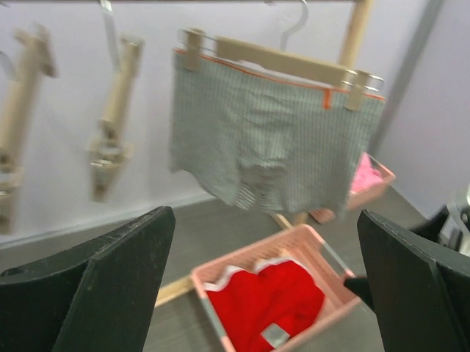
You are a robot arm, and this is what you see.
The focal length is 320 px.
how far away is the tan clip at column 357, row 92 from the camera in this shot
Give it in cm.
44.4

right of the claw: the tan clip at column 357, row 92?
yes

